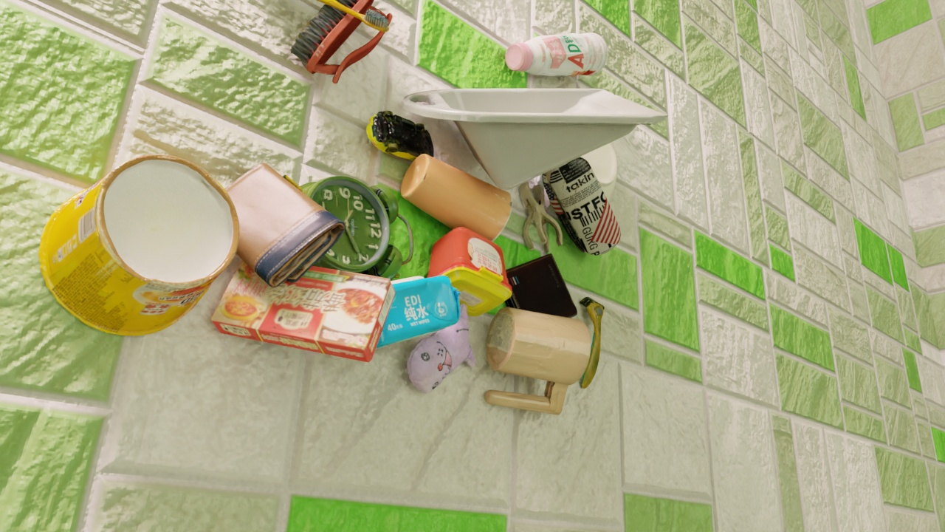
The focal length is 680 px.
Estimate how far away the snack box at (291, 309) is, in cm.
62.1
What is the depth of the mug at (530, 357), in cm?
83.5
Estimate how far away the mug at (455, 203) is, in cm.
82.9
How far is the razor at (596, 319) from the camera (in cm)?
96.9
